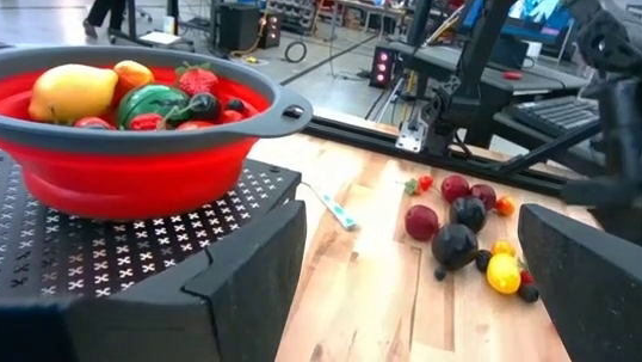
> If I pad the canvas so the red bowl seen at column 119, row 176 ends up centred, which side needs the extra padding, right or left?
Left
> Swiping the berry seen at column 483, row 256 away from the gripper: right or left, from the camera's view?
Right
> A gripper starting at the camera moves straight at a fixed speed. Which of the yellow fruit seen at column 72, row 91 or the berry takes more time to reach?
The berry
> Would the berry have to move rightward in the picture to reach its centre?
No
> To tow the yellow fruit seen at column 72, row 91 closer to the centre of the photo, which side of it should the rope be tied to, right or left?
Right
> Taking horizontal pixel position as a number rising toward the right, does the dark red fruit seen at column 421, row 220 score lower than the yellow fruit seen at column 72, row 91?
No
